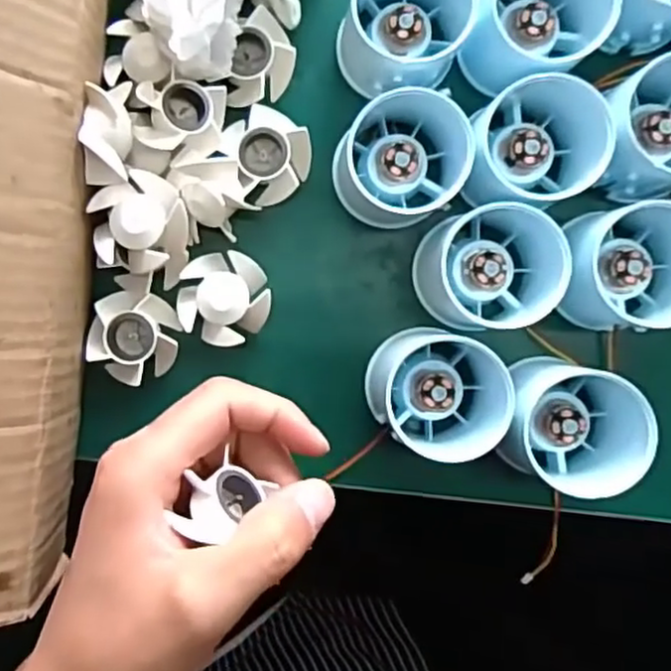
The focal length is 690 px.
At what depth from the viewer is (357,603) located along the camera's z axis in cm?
51.6

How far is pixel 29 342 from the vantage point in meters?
0.26

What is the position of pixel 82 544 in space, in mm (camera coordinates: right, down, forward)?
(-91, 75, 242)

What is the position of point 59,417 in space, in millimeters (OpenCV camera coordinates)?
(-120, 35, 289)

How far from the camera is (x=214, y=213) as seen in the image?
0.31m

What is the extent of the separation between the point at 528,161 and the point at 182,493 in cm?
20.2

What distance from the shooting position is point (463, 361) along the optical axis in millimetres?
342

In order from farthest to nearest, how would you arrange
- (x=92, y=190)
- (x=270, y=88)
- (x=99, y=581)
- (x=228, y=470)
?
(x=270, y=88), (x=92, y=190), (x=228, y=470), (x=99, y=581)

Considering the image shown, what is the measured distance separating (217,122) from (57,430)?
157mm

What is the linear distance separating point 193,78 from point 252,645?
37.8cm

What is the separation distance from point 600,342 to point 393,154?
5.38 inches

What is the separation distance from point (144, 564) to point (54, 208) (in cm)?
14.2

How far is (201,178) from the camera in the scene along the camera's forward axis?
30.2 cm

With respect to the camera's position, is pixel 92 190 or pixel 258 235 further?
pixel 258 235

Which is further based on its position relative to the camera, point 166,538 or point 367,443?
point 367,443

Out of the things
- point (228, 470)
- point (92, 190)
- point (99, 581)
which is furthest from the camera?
point (92, 190)

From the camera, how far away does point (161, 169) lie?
314mm

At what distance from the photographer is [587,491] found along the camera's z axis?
0.30 m

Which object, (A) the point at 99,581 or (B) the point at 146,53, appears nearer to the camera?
(A) the point at 99,581

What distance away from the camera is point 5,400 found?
10.05 inches

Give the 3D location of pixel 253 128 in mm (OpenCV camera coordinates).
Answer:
(-38, -96, 313)

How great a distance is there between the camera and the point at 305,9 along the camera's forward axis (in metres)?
0.33

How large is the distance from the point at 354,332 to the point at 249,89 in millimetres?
127
